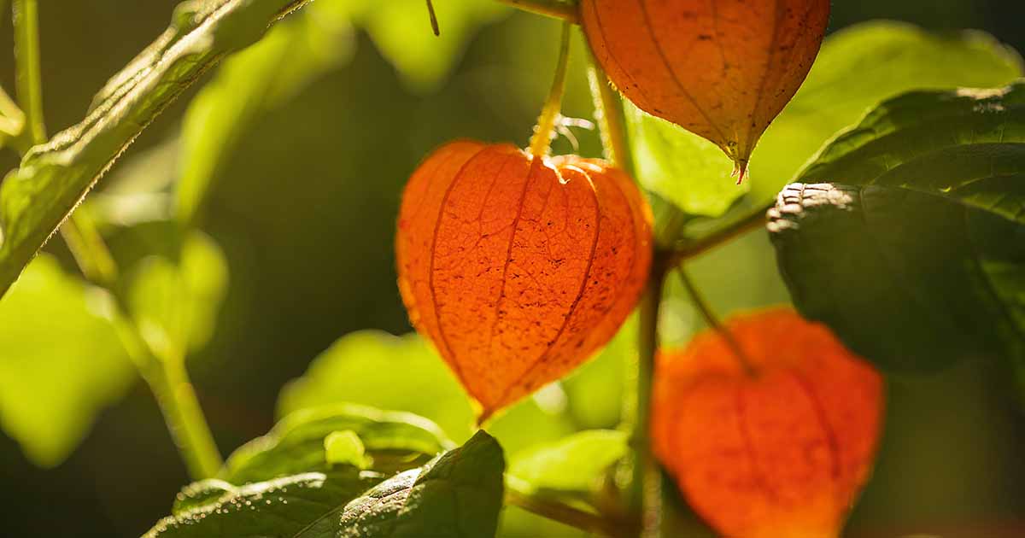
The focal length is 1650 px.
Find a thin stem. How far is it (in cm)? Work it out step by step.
Location: (553, 99)
Endpoints: (538, 155), (570, 25)
Size in pixels = √((570 - 538)² + (155 - 25)²) = 134 px
Physical size ≈ 2.5 cm
Distance from the camera = focal length · physical size / size in pixels = 1650 · 2.5 / 134 = 30.8 cm
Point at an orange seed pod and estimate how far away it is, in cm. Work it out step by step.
Location: (518, 262)
Endpoints: (432, 340), (617, 170)
Size in pixels = √((617 - 432)² + (340 - 170)²) = 251 px
Physical size ≈ 4.3 cm
Distance from the camera = focal length · physical size / size in pixels = 1650 · 4.3 / 251 = 28.3 cm
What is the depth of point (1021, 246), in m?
0.26
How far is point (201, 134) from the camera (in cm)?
43.4
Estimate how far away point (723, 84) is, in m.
0.26
